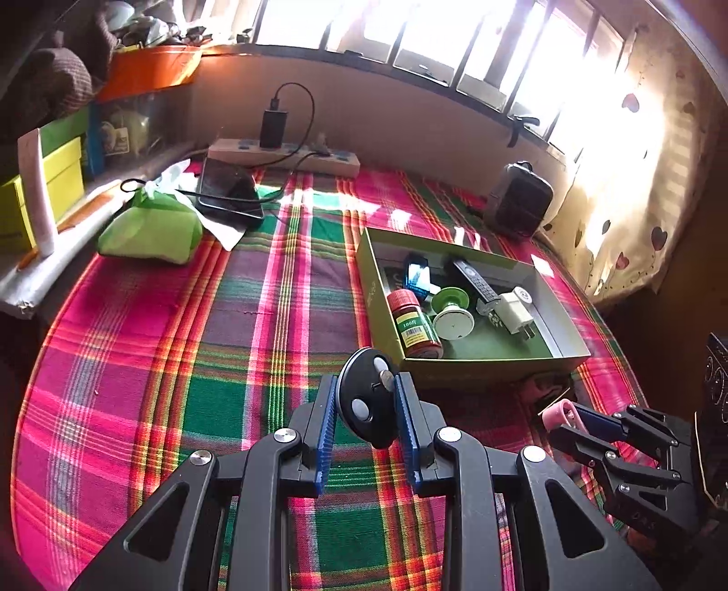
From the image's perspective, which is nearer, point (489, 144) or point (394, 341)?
point (394, 341)

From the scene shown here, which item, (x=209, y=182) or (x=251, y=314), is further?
(x=209, y=182)

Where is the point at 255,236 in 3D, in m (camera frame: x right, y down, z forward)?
(-0.107, -0.072, 0.256)

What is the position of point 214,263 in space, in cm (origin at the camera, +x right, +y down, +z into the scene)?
(-12.9, -3.9, 21.8)

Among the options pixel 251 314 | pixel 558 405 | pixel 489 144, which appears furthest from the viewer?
pixel 489 144

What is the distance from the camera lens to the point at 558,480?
0.051m

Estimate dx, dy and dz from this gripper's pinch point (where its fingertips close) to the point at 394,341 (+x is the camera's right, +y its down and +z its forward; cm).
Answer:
(1.9, -1.5, 3.9)

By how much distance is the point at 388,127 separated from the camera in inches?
19.09

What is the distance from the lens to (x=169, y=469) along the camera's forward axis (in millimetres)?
107

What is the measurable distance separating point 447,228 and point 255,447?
389mm

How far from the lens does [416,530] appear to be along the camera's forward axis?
0.400 feet

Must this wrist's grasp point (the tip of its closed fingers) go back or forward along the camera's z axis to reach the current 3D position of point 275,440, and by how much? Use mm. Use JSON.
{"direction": "back", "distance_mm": 54}

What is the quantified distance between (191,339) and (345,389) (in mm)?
123

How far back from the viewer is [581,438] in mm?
122

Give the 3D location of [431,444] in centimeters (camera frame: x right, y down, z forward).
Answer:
(2.0, 4.1, 7.6)

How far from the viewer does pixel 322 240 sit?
27.9 cm

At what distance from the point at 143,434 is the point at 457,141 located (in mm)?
681

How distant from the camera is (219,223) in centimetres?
23.1

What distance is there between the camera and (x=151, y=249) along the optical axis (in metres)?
0.180

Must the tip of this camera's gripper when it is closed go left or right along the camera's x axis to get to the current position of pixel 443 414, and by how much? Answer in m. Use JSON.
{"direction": "right", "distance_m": 0.057}

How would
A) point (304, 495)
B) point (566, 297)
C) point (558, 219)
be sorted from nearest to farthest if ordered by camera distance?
point (304, 495) → point (566, 297) → point (558, 219)

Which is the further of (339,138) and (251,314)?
(339,138)

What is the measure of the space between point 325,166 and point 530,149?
50.5 centimetres

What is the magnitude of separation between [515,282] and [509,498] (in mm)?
331

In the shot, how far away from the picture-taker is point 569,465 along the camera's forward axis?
0.555 feet

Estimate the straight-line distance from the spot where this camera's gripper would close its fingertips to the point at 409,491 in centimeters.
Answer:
7.8

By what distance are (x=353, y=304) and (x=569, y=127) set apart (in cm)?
76.2
